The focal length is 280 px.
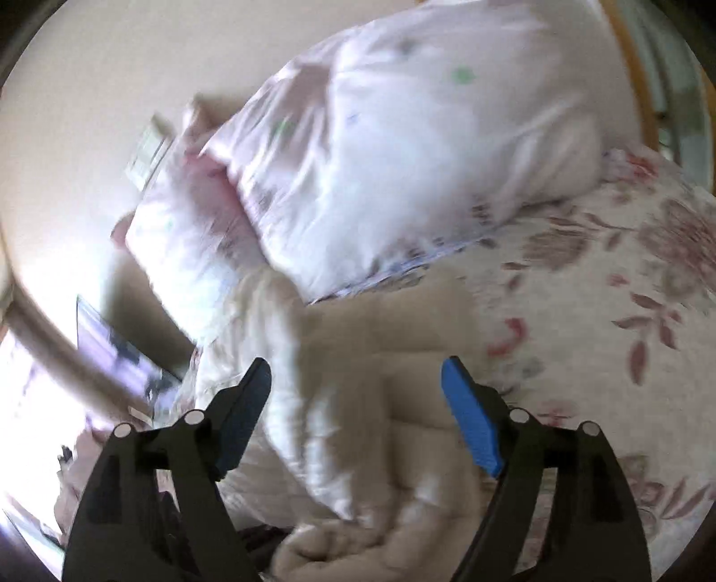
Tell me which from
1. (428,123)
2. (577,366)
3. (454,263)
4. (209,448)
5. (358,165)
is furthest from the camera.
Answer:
(454,263)

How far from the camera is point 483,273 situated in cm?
27.9

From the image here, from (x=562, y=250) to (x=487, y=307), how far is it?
10.7 cm

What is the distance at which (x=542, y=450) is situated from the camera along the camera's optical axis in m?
0.05

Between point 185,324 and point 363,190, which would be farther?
point 185,324

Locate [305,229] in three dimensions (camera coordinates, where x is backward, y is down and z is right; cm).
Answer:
(-34.6, -8.2, -6.8)

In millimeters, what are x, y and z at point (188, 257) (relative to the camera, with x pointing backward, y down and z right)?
(-444, -67, -320)

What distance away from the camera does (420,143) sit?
0.772 ft

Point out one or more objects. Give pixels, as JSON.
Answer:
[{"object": "beige wall", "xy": [112, 67]}, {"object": "flowered bedspread", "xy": [627, 291]}, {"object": "jacket", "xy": [358, 425]}]

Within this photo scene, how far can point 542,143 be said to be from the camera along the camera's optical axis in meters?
0.20

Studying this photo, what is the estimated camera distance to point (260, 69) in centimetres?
30.6

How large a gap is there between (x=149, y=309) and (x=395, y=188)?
0.95 metres

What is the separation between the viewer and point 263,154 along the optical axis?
31.6cm

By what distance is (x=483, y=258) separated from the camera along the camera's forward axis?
292 millimetres

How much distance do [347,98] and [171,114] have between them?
38.8 centimetres

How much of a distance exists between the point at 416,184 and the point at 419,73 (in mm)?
121

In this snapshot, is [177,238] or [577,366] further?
[177,238]

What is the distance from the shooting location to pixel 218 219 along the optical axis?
403mm
